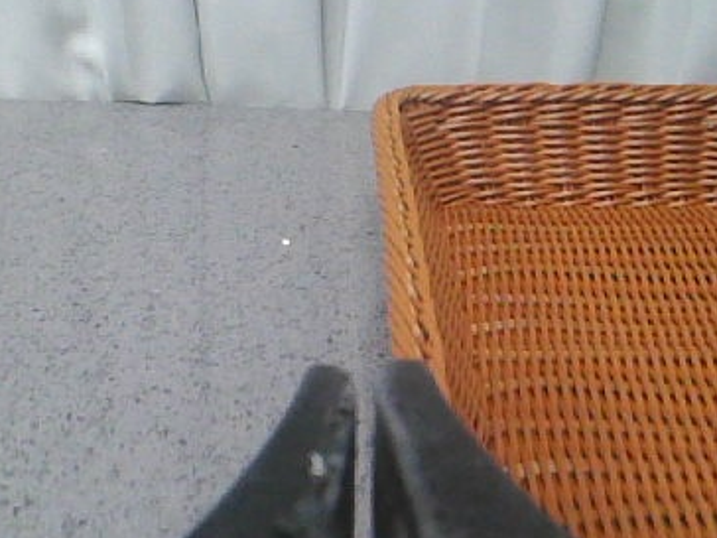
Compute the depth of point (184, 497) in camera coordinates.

Around 12.9in.

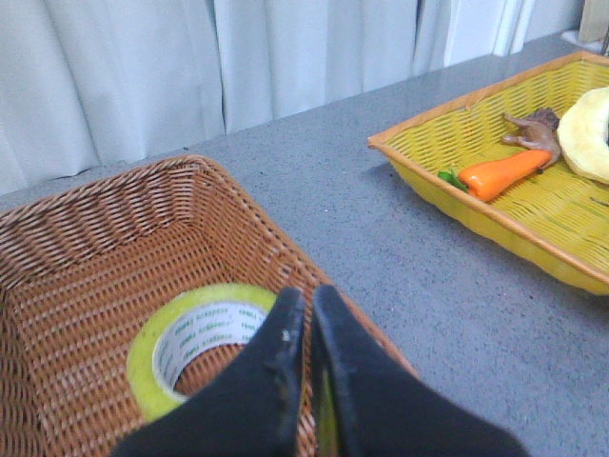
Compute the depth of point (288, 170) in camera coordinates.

Around 22.2in.

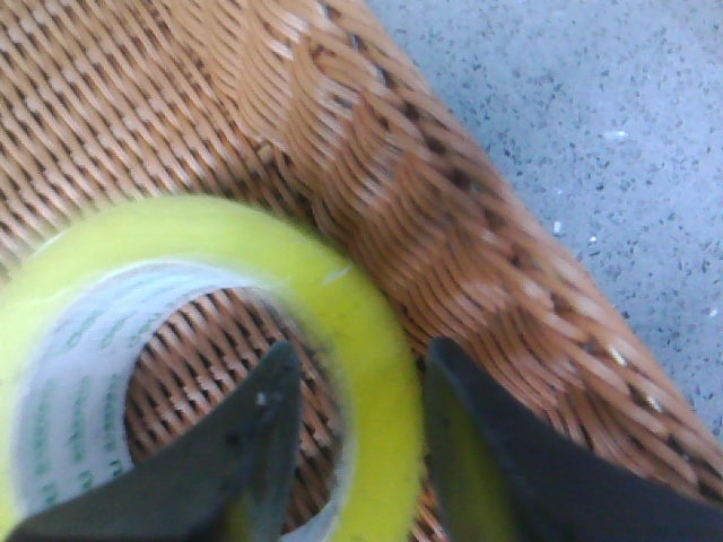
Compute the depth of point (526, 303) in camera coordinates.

Around 4.8in.

